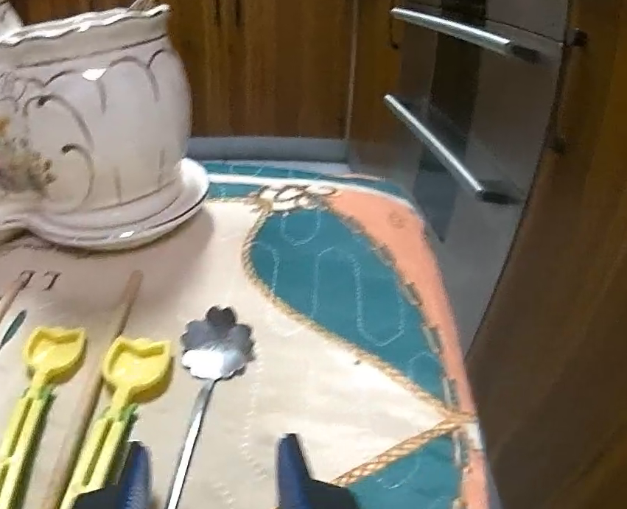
Q: Is the spot at (265,189) farther from the camera than the spot at (485,104), or is it the other way around?
A: the spot at (265,189)
B: the spot at (485,104)
A: B
Q: What's the camera's distance to the spot at (260,311)?
A: 40.9 centimeters
B: 8.7 centimeters
C: 88.6 centimeters
D: 18.8 centimeters
A: D
Q: How distant is the spot at (485,104) from the spot at (544,399)?
A: 80.1 centimeters
B: 150.1 centimeters
C: 42.8 centimeters
A: C
